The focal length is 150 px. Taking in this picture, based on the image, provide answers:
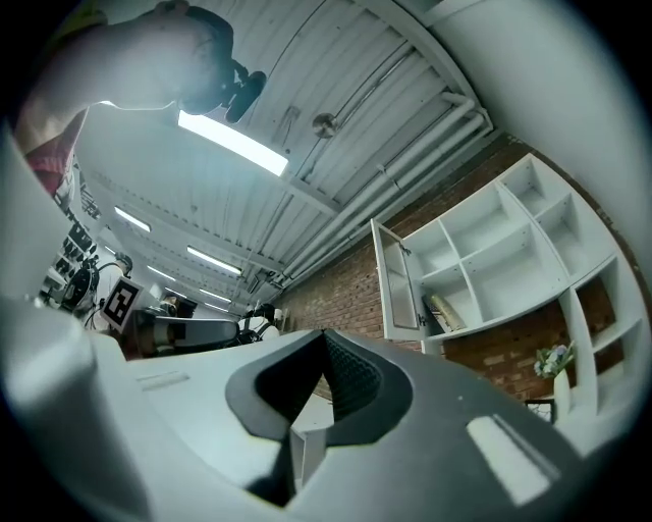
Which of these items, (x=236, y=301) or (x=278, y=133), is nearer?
(x=278, y=133)

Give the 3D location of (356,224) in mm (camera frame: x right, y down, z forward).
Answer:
(336, -373, 1725)

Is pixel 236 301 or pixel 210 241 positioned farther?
pixel 236 301

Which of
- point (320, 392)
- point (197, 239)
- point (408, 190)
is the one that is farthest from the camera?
point (197, 239)

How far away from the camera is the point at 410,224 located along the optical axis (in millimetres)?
1362

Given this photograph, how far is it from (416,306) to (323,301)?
153.7 centimetres

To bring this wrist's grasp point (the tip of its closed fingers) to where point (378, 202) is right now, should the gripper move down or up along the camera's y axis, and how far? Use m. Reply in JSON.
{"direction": "up", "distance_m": 0.604}

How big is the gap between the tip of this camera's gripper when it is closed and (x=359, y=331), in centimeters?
145.8

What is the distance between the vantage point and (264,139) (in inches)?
51.79

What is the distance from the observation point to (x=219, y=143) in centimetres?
103.0

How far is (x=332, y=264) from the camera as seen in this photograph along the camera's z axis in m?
2.311

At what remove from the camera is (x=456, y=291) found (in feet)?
2.524

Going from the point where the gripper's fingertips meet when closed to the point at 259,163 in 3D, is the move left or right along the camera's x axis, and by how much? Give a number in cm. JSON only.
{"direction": "left", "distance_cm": 60.7}

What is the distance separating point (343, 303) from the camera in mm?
1739

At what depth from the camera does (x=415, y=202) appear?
1.398 m

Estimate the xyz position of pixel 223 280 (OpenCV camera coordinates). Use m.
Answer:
(-3.110, 0.713, 4.112)

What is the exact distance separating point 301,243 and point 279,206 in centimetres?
80.5

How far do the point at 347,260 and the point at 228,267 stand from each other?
2345mm

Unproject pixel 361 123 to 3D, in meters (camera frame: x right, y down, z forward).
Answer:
(0.329, -1.276, 1.180)

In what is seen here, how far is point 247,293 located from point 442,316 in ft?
16.443

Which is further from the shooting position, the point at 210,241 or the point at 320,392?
the point at 210,241

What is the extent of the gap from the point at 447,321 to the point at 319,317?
1.647 metres

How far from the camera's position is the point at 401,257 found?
0.865 metres

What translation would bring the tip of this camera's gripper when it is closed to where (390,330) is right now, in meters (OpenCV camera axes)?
(0.252, 0.229, 0.425)

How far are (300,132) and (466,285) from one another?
6.139 feet

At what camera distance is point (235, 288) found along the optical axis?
436.7 cm

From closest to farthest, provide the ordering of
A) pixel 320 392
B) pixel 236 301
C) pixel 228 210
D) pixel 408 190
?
pixel 408 190
pixel 320 392
pixel 228 210
pixel 236 301
